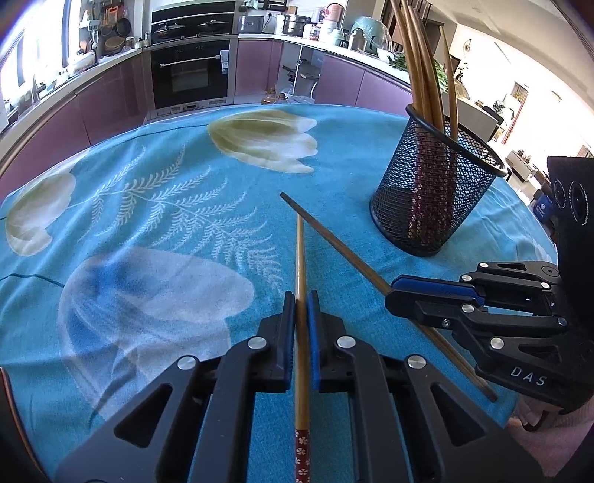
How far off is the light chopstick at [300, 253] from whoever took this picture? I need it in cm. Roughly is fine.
14 centimeters
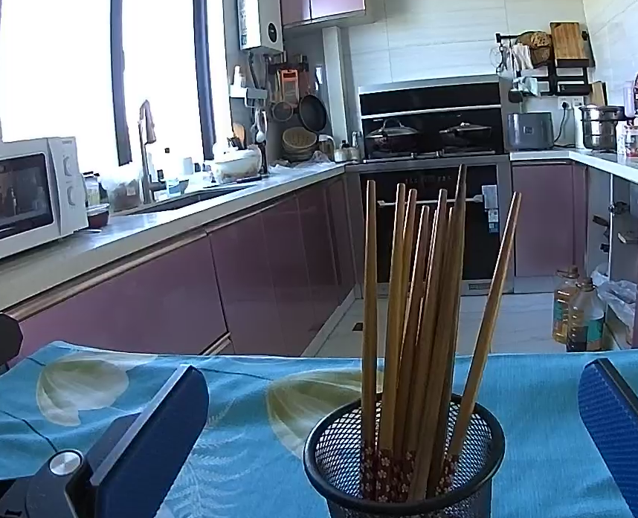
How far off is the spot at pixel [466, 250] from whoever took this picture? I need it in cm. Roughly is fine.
243 centimeters
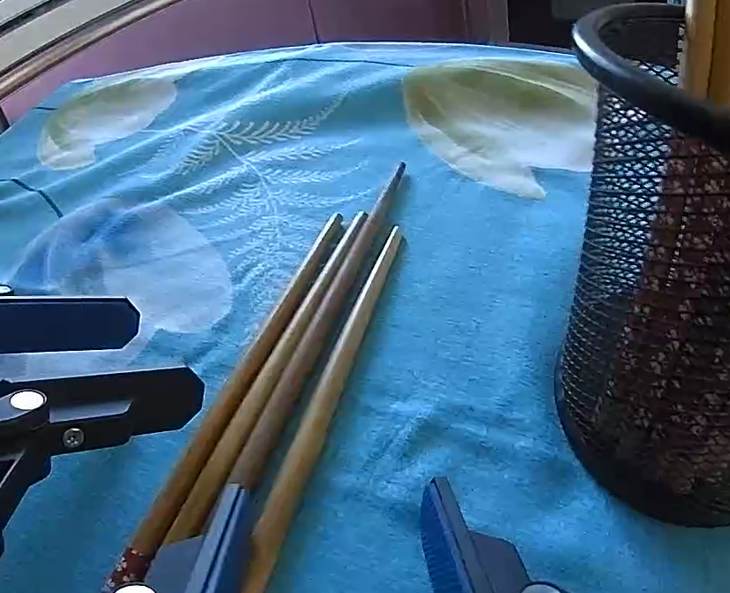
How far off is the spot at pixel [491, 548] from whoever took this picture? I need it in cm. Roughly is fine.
9 centimeters
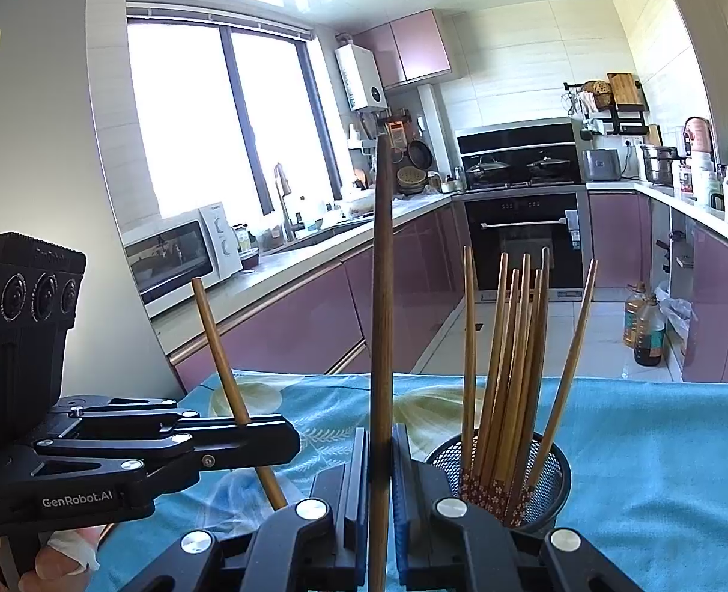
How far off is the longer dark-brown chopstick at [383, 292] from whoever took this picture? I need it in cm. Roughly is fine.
10 centimeters
